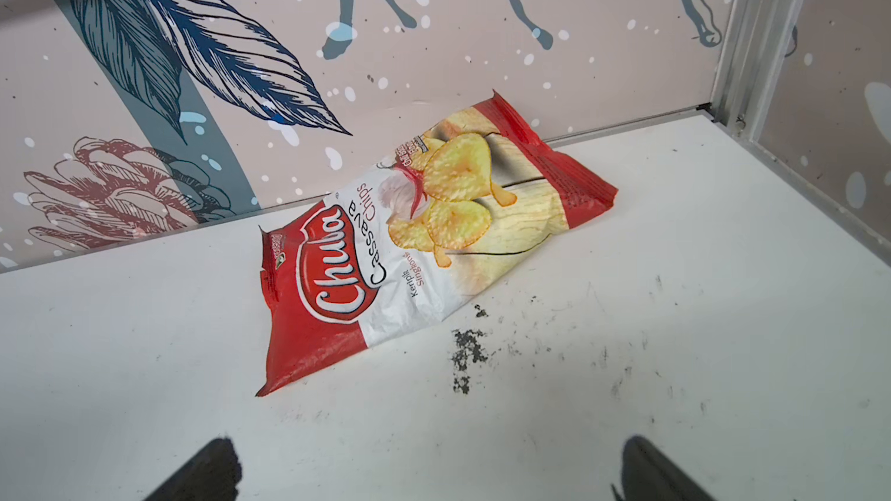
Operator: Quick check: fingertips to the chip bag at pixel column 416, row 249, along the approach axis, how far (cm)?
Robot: 19.7 centimetres
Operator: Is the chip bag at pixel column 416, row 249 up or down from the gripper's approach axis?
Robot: down
